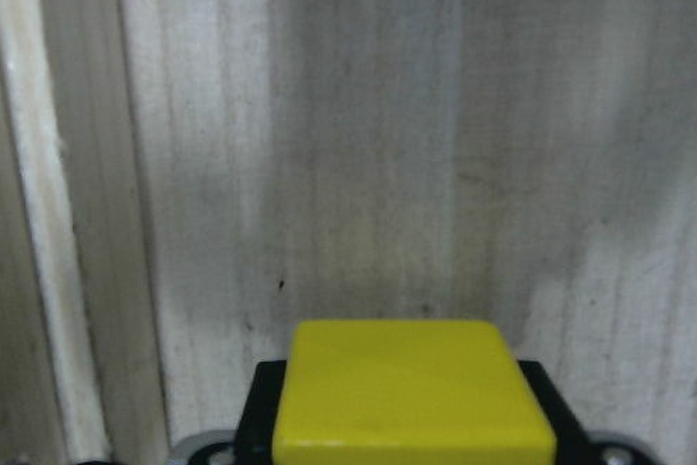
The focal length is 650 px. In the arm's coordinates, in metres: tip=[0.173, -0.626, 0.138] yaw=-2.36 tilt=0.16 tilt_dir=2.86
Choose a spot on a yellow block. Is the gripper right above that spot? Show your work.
Yellow block: at (412, 421)
Going straight down, the gripper lands at: (389, 343)
Error right in the picture ≈ -0.001 m
Error up in the picture ≈ 0.009 m (measured in the arm's xy plane; from this camera angle, the point appears below the landing spot)
Picture right, in the arm's axes = (cos(yaw), sin(yaw)) = (cos(-2.36), sin(-2.36)) = (-0.710, -0.704)
Picture up, in the arm's axes = (-sin(yaw), cos(yaw)) = (0.704, -0.710)
Move = error right · picture right + error up · picture up = -0.001 · (-0.710, -0.704) + 0.009 · (0.704, -0.710) = (0.007, -0.006) m
Target = tip + move = (0.173, -0.626) + (0.007, -0.006) = (0.180, -0.632) m
Length of the move = √(0.007² + (-0.006)²) = 0.009 m
Lined up (within 0.02 m)? 0.009 < 0.02, so yes
